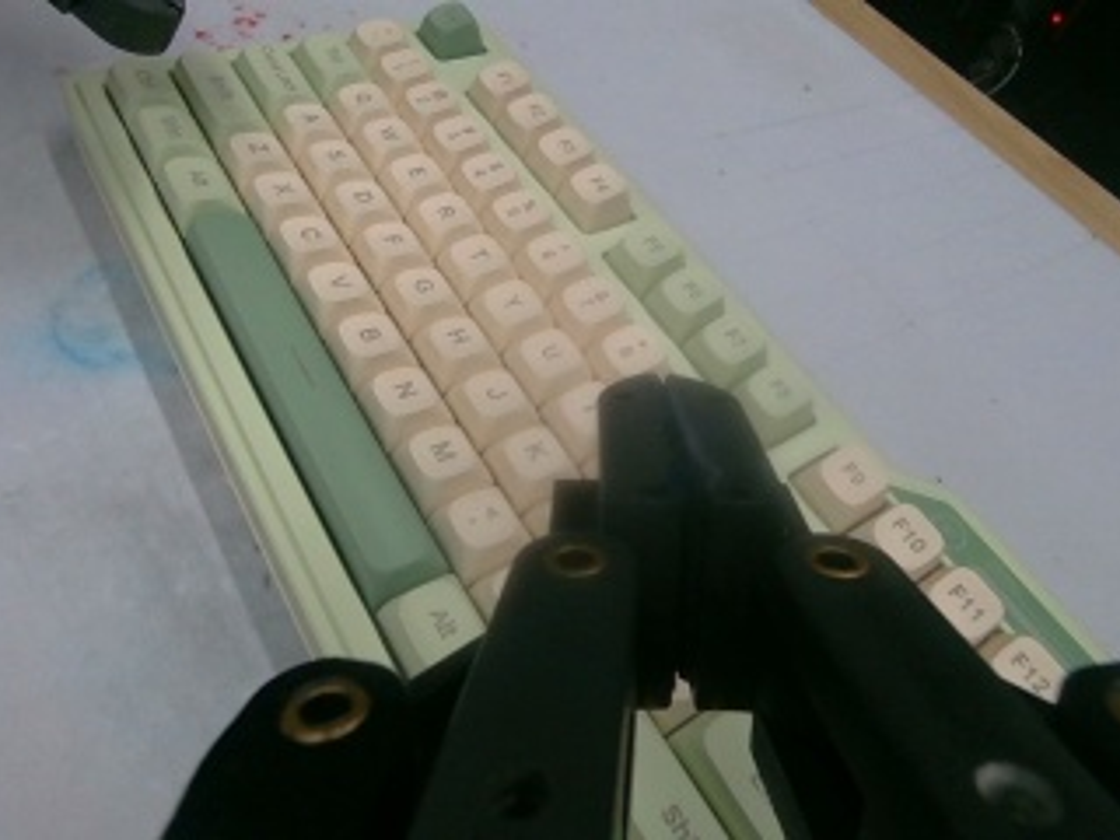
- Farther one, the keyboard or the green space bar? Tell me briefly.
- Farther: the keyboard
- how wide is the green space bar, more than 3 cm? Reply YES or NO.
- NO
